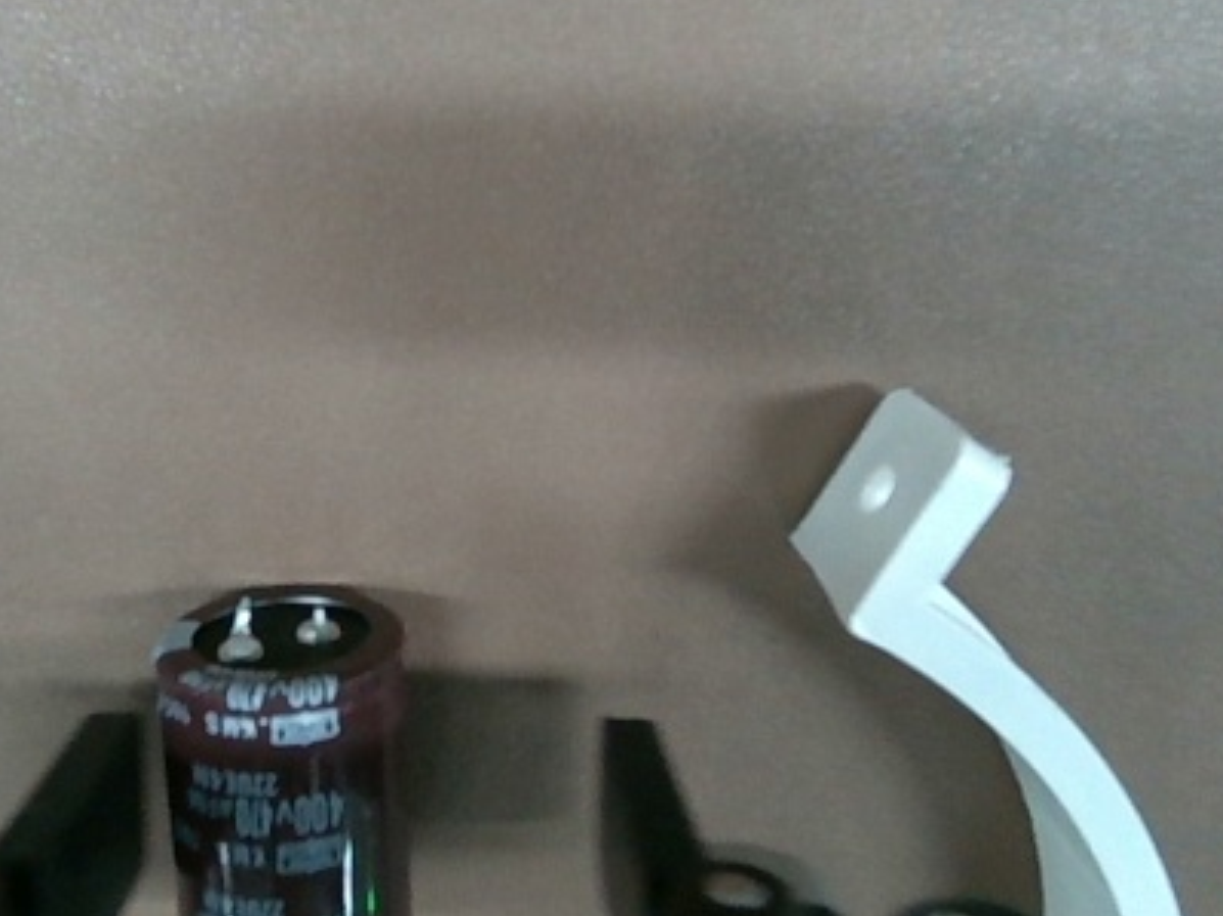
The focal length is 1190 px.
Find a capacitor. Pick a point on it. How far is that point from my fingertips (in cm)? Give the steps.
Where the fingertips would meet: pixel (367, 814), depth ≈ 16.4 cm
Capacitor: pixel (280, 810), depth ≈ 13.6 cm
Ahead = object depth - fingertip depth = 13.6 - 16.4 = -2.8 cm
Right of the fingertips ≈ -0.8 cm
Down from the fingertips ≈ -1.1 cm
Distance = √(ahead² + right² + down²) = √((-2.8)² + (-0.8)² + (-1.1)²) = 3.1 cm
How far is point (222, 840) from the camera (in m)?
0.138
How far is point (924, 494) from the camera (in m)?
0.134
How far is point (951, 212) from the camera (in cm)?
15.1
